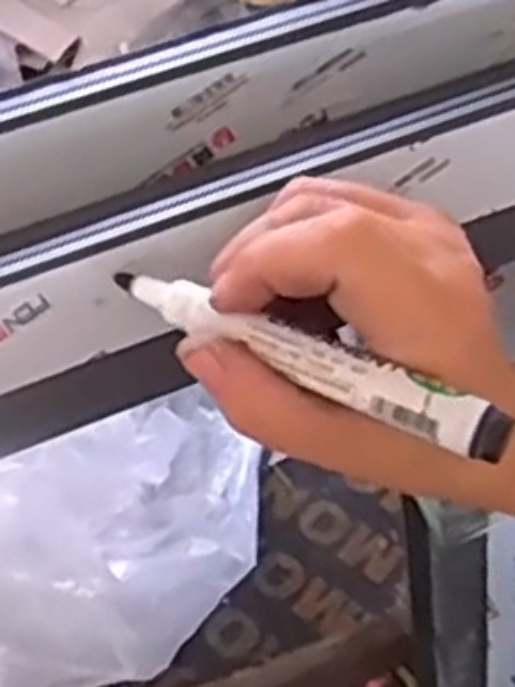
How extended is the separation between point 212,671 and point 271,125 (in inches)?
18.97

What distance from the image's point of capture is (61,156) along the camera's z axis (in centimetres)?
40.4

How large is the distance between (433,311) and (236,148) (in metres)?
0.13

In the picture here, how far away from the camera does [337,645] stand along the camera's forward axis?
2.670 ft

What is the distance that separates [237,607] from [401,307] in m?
0.55

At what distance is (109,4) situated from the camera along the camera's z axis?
1.24m

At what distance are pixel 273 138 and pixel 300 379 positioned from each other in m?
0.13

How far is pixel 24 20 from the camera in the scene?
1211mm

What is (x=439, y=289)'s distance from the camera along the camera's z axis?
0.33 m

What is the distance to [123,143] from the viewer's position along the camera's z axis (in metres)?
0.41

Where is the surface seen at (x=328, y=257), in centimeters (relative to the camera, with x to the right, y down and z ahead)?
(1.9, -2.2, 31.0)

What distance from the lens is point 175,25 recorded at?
1.28m

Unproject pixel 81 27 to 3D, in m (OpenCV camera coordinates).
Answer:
(-0.180, -0.323, 1.222)

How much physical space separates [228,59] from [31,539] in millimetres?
355

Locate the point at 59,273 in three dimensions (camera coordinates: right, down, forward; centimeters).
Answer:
(-5.9, -2.1, 35.8)

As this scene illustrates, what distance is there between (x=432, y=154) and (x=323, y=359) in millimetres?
94

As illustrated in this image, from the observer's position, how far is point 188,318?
0.34m

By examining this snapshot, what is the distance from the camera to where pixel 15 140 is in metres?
0.40
